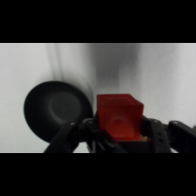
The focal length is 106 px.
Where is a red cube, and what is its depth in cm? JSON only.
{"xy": [119, 116], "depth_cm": 12.7}
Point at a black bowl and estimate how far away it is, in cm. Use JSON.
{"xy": [57, 109], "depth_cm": 32.1}
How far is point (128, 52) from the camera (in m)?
0.269
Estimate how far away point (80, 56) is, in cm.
27.8
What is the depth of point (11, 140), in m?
0.365
